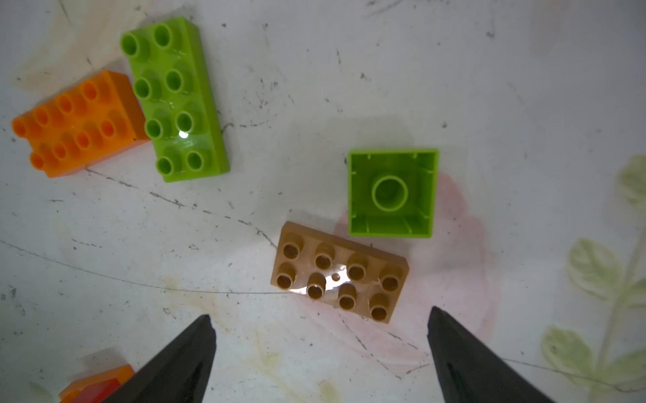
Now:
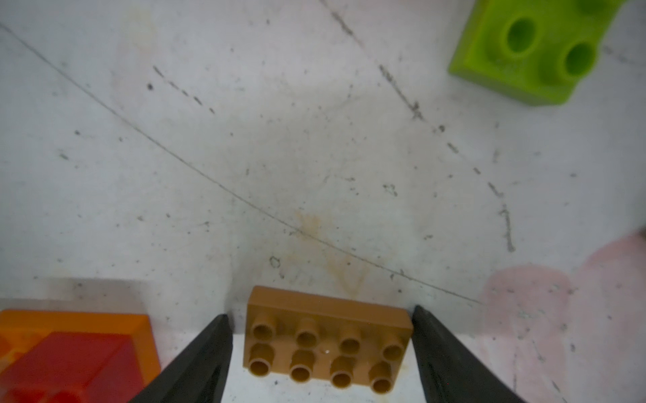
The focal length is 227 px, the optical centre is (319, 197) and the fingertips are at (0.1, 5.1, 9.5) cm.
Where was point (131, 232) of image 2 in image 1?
[100, 320]
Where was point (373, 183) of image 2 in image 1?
[184, 247]
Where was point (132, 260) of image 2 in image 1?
[108, 334]
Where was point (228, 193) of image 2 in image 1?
[126, 282]
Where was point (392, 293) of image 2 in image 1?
[235, 306]
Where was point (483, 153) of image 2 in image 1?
[224, 206]
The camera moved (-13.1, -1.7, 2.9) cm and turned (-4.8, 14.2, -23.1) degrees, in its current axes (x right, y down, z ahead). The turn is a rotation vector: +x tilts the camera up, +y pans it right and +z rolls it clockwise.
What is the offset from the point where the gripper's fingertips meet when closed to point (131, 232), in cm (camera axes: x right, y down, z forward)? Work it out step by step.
Match in image 1: (100, 320)
Lens distortion: small
Without the rotation = (100, 320) rotated by (4.8, -14.2, 23.1) degrees = (-80, 198)
Disparity in x = -80 - 131 = -211 px
Pixels from centre = -80 - 319 = -399 px
Depth = (focal length * move right - pixels from centre * move ahead) / disparity = (227 * (-13.1) - (-399) * 2.9) / (-211) = (-2973.7 - (-1157.1)) / (-211) = -1816.6 / (-211) = 8.6 cm
Right of the camera = (x - centre x) * depth / focal length = (131 - 319) * 8.6 / 227 = -7.1 cm
Down from the camera = (y - centre y) * depth / focal length = (232 - 197) * 8.6 / 227 = 1.3 cm
Offset = (right, down, depth) - fingertips = (-7.1, 1.3, 8.6) - (0.1, 5.1, 9.5) = (-7.2, -3.8, -0.9) cm
Between the fingers? no
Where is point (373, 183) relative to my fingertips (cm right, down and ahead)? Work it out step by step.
Match in image 1: (184, 247)
Lens distortion: small
Without the rotation = (184, 247) rotated by (4.8, -14.2, 23.1) degrees = (87, 155)
Disparity in x = 87 - 373 = -286 px
Pixels from centre = 87 - 319 = -232 px
Depth = (focal length * move right - pixels from centre * move ahead) / disparity = (227 * (-13.1) - (-232) * 2.9) / (-286) = (-2973.7 - (-672.8)) / (-286) = -2300.9 / (-286) = 8.0 cm
Right of the camera = (x - centre x) * depth / focal length = (373 - 319) * 8.0 / 227 = 1.9 cm
Down from the camera = (y - centre y) * depth / focal length = (183 - 197) * 8.0 / 227 = -0.5 cm
Offset = (right, down, depth) - fingertips = (1.9, -0.5, 8.0) - (0.1, 5.1, 9.5) = (1.8, -5.6, -1.5) cm
Between the fingers? no
